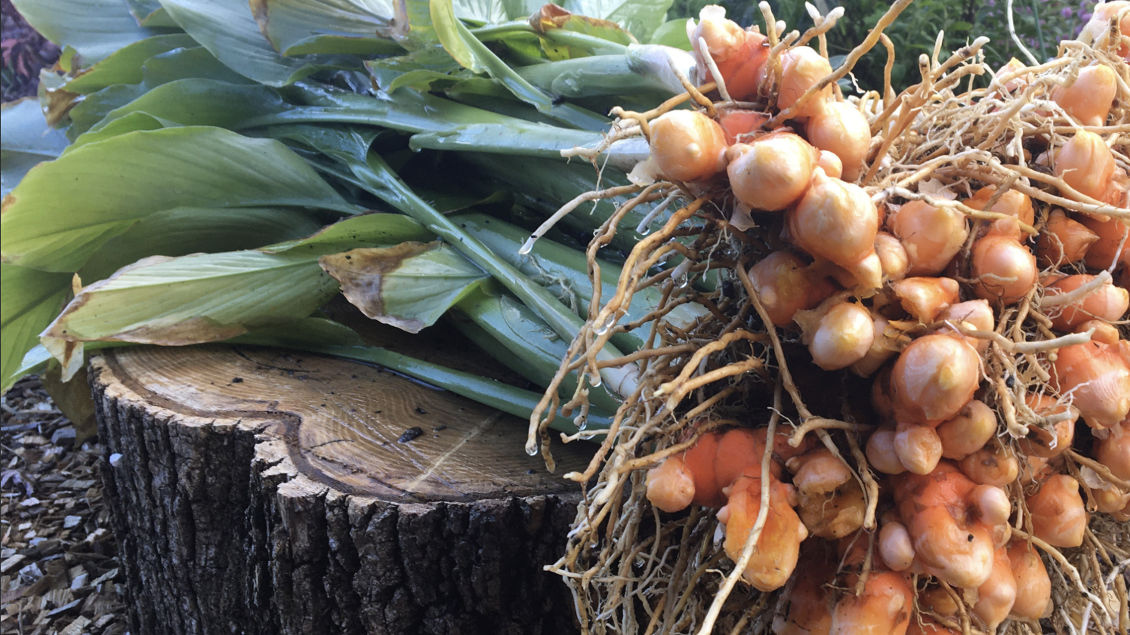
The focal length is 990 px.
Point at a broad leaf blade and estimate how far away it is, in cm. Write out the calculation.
Location: (213, 291)
Opposite edges: (41, 339), (421, 234)
Apparent span = sqrt((421 - 41)^2 + (339 - 234)^2) = 394 px
Physical span ≈ 22.0 cm
Depth = focal length * physical span / apparent span = 990 * 22.0 / 394 = 55.3 cm
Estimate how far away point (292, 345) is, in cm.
60.5
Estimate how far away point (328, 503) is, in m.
0.443
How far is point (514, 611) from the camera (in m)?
0.457
